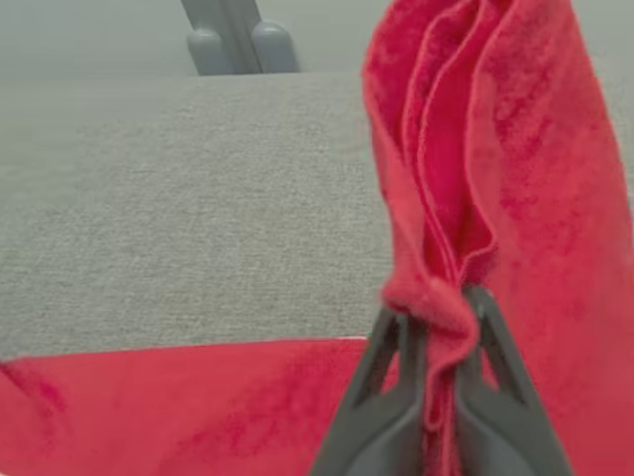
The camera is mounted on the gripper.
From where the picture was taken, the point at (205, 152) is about 354 mm away.
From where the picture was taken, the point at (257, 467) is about 212 mm away.
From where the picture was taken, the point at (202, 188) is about 330 mm away.
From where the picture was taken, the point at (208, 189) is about 328 mm away.
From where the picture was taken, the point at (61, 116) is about 405 mm away.
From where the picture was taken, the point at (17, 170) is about 369 mm away.
